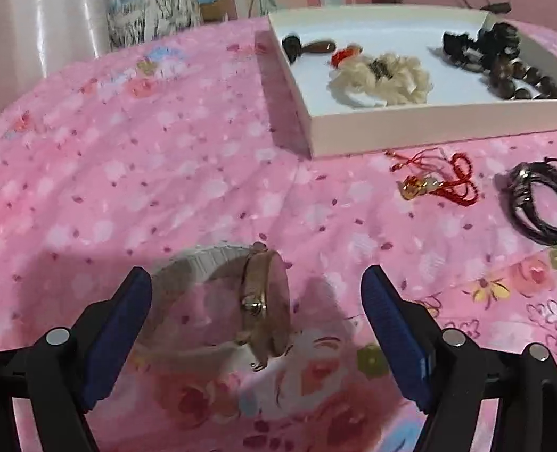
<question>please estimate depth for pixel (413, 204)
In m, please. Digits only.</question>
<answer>0.175</answer>
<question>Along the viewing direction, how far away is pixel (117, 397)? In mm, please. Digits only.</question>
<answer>117</answer>
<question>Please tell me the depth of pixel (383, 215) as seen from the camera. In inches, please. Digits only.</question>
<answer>6.8</answer>
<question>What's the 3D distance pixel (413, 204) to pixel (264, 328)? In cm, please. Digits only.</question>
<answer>11.4</answer>
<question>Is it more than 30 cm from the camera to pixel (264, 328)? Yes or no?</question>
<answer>no</answer>
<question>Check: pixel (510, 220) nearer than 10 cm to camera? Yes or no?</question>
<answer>no</answer>
